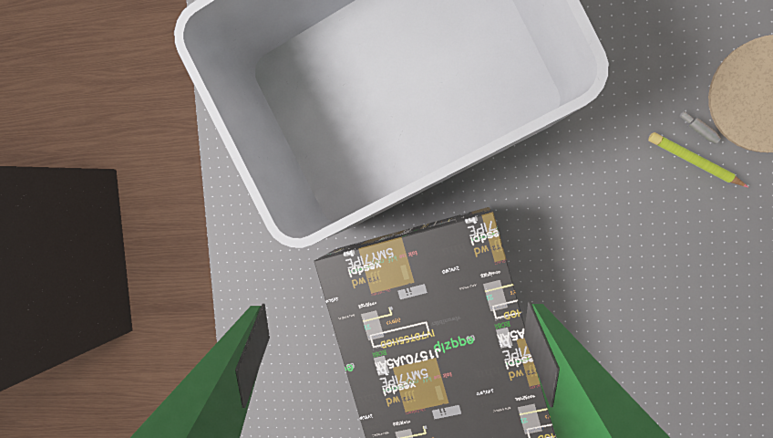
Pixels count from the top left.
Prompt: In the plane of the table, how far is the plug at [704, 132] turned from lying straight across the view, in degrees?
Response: 39

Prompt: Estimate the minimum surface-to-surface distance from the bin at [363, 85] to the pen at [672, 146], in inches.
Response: 3

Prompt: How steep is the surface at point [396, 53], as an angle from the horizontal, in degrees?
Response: 0

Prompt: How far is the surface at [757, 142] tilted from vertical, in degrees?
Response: 90

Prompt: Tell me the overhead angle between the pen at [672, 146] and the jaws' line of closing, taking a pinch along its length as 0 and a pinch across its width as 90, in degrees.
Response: 30

